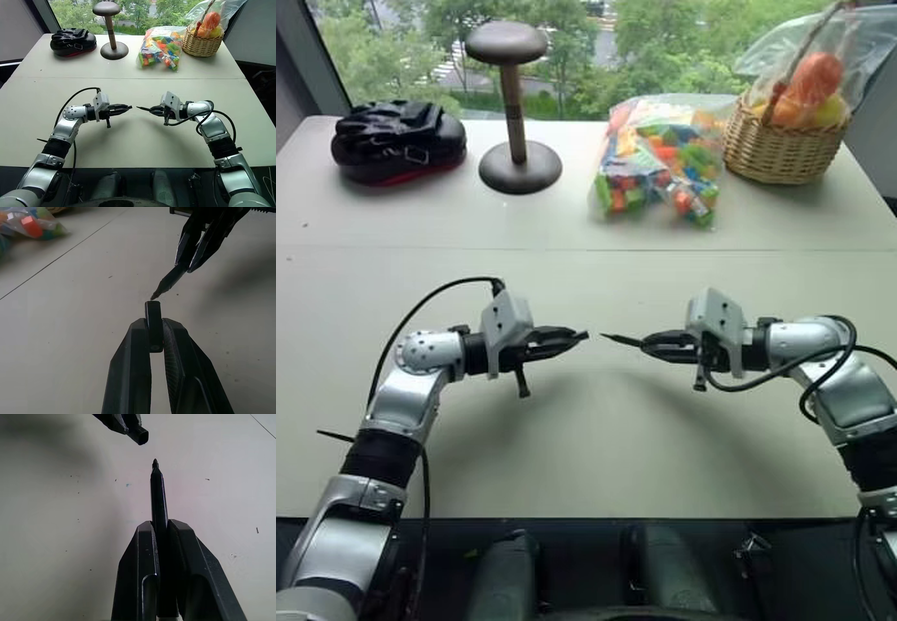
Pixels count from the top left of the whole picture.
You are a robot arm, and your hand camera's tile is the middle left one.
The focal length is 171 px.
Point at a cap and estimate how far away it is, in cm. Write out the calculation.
Pixel: (154, 320)
Endpoints: (151, 300), (157, 352)
Apparent size = √((157 - 151)² + (352 - 300)²) = 52 px
Actual size ≈ 3.1 cm
Depth = focal length · actual size / apparent size = 171 · 3.1 / 52 = 10.2 cm
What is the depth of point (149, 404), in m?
0.062
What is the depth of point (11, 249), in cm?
28.8
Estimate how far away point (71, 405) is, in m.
0.102
